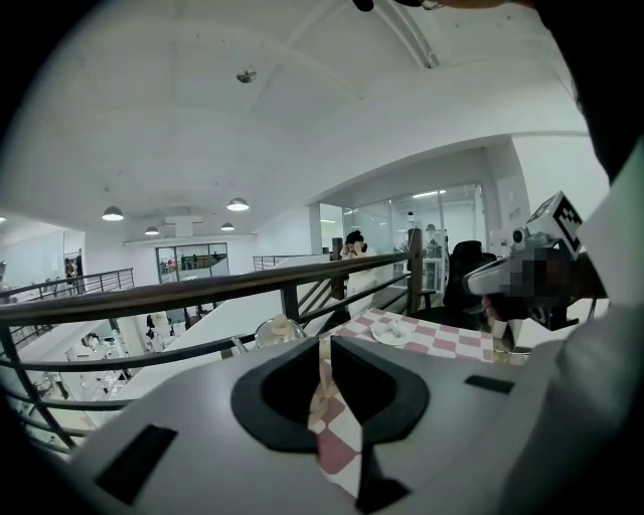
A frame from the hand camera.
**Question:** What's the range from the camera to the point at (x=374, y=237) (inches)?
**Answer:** The range from the camera to the point at (x=374, y=237) is 169.0 in.

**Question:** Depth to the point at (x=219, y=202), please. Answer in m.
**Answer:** From the lens, the point at (x=219, y=202) is about 4.378 m away.

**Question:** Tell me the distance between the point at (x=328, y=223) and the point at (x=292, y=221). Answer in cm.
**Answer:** The segment joining the point at (x=328, y=223) and the point at (x=292, y=221) has a length of 105.4 cm.

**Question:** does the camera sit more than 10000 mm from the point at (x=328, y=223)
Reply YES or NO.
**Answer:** NO

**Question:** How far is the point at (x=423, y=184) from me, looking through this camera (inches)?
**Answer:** From where the picture was taken, the point at (x=423, y=184) is about 99.4 in away.

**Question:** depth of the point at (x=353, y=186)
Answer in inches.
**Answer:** Along the camera's viewing axis, the point at (x=353, y=186) is 112.4 in out.

